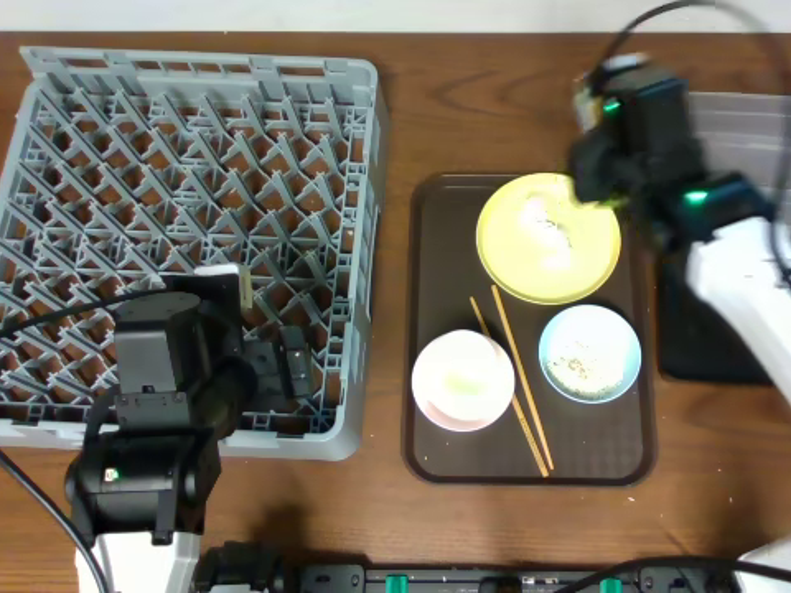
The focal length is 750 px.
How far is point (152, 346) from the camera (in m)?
0.51
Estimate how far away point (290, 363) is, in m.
0.66
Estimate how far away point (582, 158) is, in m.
0.71
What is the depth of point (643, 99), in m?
0.57
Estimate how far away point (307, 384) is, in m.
0.66
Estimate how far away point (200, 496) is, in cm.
49.5
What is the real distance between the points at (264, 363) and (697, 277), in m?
0.36
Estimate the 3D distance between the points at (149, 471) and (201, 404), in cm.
9.0
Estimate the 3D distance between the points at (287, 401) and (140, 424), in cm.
14.4
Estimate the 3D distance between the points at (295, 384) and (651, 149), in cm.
36.0
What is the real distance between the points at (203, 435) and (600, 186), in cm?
42.5
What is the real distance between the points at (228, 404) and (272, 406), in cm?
6.6
